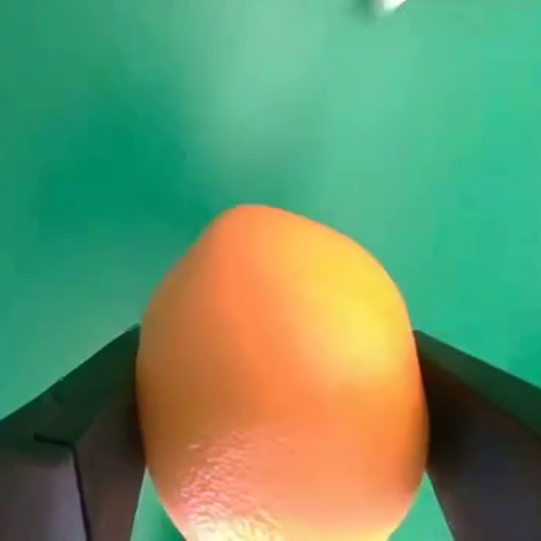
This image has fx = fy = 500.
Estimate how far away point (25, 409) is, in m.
0.069
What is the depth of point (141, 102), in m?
0.159
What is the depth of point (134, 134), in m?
0.162
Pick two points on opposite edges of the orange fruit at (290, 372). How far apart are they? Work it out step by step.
Real span ~ 4.8 cm
Opposite edges: (137, 372), (418, 372)
Span in the image = 418 - 137 = 281 px
